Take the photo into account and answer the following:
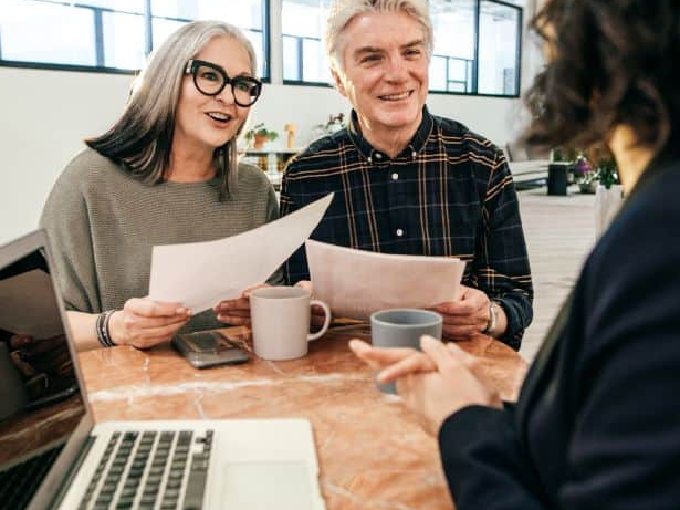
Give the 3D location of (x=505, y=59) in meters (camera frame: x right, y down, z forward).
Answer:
(2.93, -3.46, 13.32)

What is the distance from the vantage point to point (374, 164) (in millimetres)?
1922

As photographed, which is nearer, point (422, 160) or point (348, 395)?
point (348, 395)

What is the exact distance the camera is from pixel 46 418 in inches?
32.0

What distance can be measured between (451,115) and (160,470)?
10.9m

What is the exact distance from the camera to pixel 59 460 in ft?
2.63

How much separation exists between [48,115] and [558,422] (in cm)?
600

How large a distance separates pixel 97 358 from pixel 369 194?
832mm

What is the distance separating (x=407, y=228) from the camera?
1.91 metres

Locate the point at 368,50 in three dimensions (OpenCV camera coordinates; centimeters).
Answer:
(7, -50, 185)

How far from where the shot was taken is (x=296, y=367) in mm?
1286

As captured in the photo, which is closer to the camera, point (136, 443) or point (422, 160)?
point (136, 443)

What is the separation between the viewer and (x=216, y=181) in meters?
1.92

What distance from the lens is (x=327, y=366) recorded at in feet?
4.22

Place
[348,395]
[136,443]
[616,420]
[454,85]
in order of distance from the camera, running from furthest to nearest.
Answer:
1. [454,85]
2. [348,395]
3. [136,443]
4. [616,420]

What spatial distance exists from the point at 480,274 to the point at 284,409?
2.98ft

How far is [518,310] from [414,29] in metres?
0.74

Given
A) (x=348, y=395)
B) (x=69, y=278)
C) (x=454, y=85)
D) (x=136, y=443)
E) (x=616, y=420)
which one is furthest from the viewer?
(x=454, y=85)

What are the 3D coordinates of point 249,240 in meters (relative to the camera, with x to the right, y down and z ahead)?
(-0.15, -0.02, 1.27)

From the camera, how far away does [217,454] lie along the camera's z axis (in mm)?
891

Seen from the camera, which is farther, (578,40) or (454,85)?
(454,85)

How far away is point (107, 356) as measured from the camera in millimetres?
1363

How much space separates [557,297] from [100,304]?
152 inches
